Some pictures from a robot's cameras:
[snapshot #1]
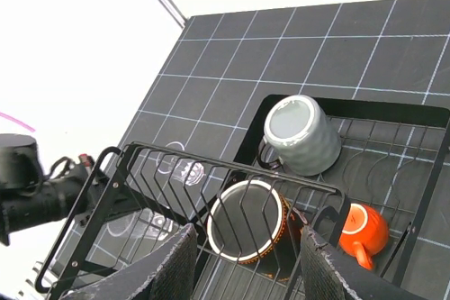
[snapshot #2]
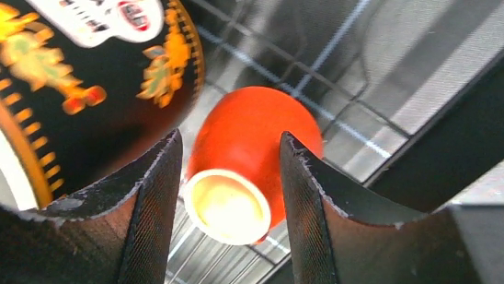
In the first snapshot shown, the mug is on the right.
